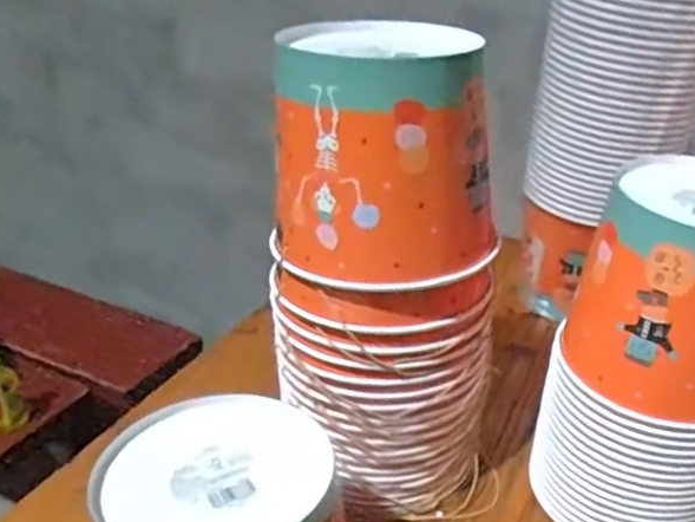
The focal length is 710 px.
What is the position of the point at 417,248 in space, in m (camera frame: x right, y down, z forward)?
(0.045, -0.006, 0.450)

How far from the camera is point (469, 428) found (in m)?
0.54

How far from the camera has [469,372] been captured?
0.52m

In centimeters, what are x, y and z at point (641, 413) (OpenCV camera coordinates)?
(20.0, 10.3, 45.0)

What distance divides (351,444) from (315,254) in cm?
15.3

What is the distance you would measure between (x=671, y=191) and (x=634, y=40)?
0.766ft

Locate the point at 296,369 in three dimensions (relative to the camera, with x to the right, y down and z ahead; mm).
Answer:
(-35, 80, 522)

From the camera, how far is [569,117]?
0.71 m

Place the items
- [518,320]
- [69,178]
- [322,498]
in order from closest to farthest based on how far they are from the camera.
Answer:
[322,498]
[518,320]
[69,178]

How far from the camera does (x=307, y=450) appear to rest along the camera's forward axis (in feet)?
1.35

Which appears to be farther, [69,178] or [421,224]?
[69,178]

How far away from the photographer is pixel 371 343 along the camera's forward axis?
0.48 metres

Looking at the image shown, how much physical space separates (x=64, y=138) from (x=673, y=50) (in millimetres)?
1075

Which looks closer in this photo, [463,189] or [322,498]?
[322,498]

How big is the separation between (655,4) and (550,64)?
12.0cm

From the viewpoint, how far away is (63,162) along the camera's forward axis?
4.617 ft

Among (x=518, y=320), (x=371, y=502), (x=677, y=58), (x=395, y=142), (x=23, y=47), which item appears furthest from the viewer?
(x=23, y=47)

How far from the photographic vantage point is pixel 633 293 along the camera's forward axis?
433mm

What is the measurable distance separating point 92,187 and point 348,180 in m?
1.11

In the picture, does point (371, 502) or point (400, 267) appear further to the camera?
point (371, 502)

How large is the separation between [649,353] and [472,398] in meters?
0.15

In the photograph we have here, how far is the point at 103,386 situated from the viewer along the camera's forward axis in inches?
42.12

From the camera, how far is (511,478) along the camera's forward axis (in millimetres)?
575
